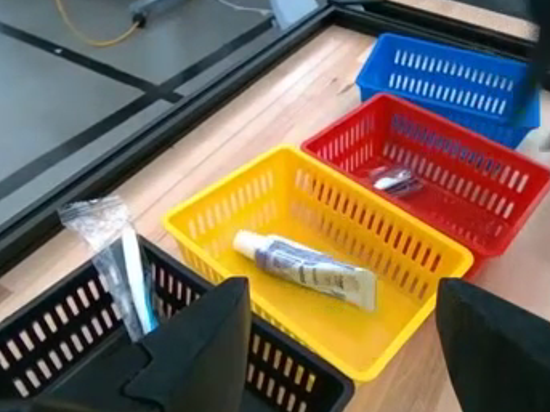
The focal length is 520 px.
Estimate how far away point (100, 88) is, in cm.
203.8
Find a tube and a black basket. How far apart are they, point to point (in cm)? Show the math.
Tube: pixel (343, 281), depth ~ 32.5 cm
Black basket: pixel (29, 353), depth ~ 26.2 cm
Offset across the image ~ 16.7 cm
Depth offset = 32.5 - 26.2 = 6.3 cm
Straight-line distance = sqrt(offset across the image**2 + depth offset**2) = sqrt(16.7**2 + 6.3**2) = 17.8 cm
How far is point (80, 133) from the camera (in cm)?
181.6
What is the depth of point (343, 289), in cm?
33.0
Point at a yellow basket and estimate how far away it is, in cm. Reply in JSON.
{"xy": [283, 196], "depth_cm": 37.7}
